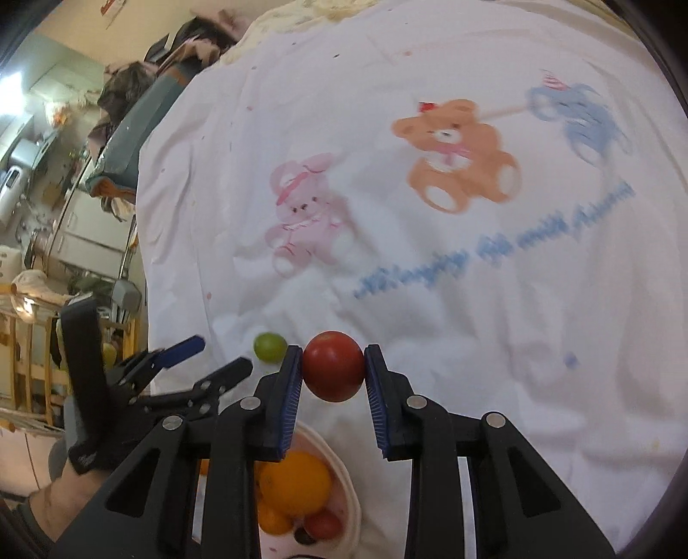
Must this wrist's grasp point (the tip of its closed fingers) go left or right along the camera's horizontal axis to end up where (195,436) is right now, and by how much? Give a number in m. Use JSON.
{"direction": "left", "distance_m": 0.044}

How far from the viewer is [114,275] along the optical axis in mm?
1809

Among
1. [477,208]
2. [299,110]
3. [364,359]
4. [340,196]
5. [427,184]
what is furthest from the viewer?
[299,110]

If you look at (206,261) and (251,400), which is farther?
(206,261)

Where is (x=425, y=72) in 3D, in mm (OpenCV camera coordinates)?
(112, -261, 231)

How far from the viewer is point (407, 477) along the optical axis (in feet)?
0.516

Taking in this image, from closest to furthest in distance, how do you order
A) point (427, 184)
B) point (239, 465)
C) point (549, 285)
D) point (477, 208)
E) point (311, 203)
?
point (239, 465) → point (549, 285) → point (477, 208) → point (427, 184) → point (311, 203)

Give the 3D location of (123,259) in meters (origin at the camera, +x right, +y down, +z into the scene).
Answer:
(-1.970, -0.253, 1.899)

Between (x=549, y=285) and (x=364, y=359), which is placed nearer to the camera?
(x=364, y=359)

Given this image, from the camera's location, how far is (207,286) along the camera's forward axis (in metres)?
0.314

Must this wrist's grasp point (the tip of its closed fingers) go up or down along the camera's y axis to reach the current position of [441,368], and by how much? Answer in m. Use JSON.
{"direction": "down", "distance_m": 0.024}

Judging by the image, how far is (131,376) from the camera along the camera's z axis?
163 millimetres

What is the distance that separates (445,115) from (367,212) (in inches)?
5.36

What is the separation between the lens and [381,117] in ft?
0.817

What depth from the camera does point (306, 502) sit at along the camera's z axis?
15.7 centimetres

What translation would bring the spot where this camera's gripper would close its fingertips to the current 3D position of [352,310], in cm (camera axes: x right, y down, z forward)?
(1.5, -1.6, 9.5)

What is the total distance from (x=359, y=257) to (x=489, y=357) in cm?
13.5

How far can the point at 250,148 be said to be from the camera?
330 millimetres

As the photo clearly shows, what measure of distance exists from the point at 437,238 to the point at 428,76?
0.216 m

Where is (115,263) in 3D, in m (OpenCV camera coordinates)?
(-2.035, -0.211, 1.842)

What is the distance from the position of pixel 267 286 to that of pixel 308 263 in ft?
0.178

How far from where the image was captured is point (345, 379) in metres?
0.110

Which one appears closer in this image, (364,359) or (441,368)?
(364,359)

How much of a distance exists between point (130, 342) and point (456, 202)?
1663 millimetres

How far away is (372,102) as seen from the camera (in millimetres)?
260

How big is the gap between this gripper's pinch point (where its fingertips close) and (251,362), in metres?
0.105
